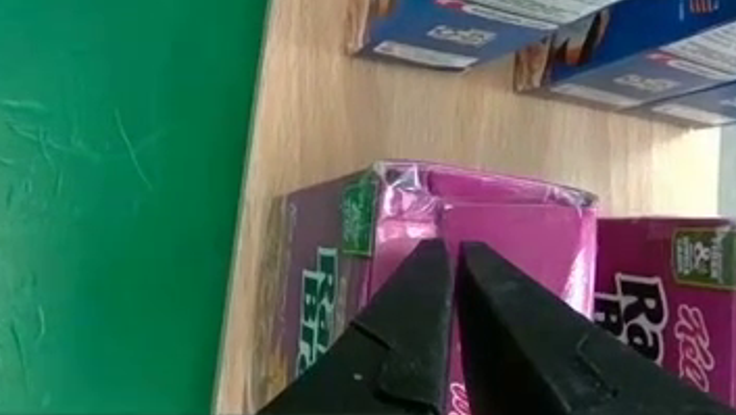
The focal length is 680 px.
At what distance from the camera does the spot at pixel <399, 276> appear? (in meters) 0.091
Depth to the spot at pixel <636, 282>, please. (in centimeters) 15.7
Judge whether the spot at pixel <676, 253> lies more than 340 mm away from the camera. no
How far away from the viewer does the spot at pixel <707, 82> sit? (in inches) 8.0
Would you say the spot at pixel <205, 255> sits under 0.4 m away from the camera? yes
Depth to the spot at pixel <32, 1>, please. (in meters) 0.240
